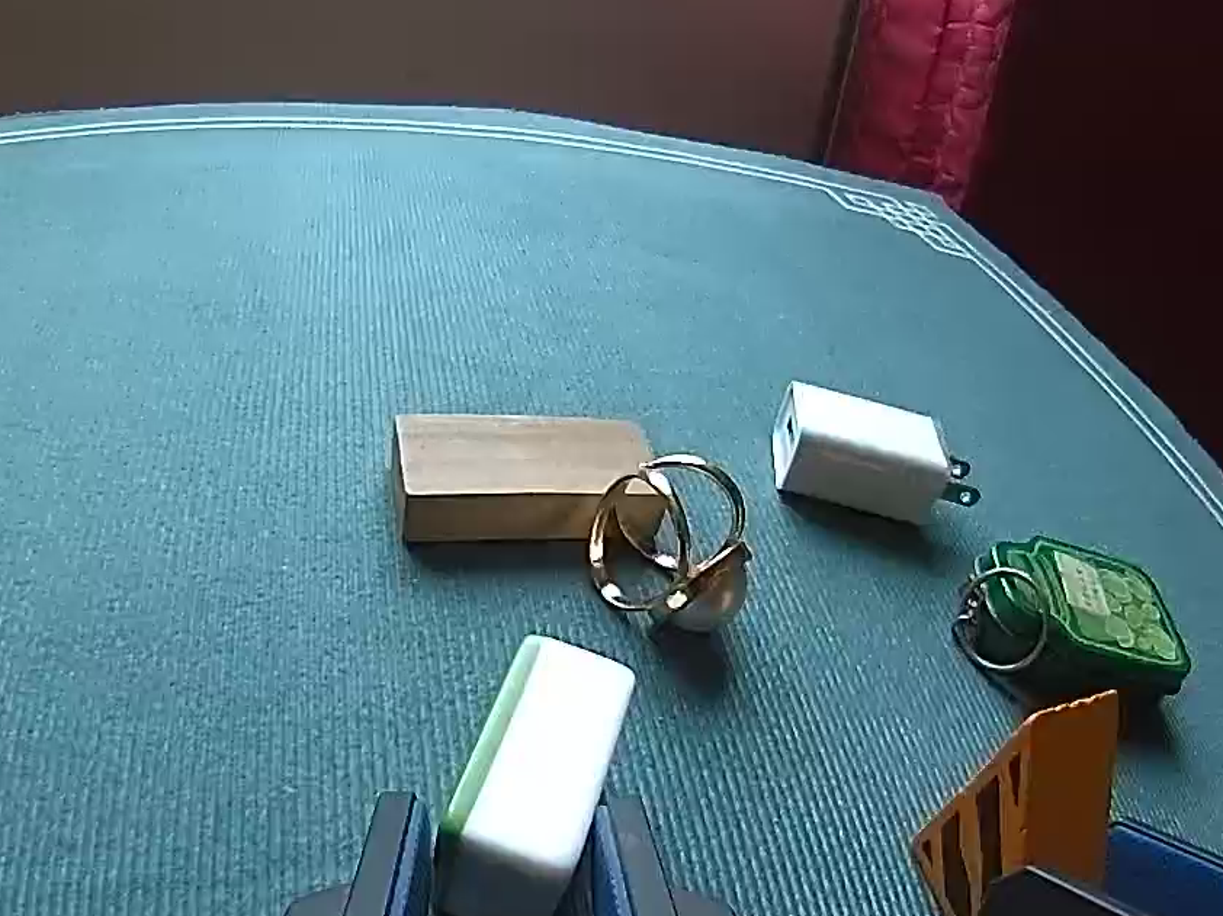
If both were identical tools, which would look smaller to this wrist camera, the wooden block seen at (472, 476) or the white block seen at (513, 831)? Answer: the wooden block
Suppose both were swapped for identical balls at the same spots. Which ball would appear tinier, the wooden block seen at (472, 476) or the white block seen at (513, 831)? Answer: the wooden block
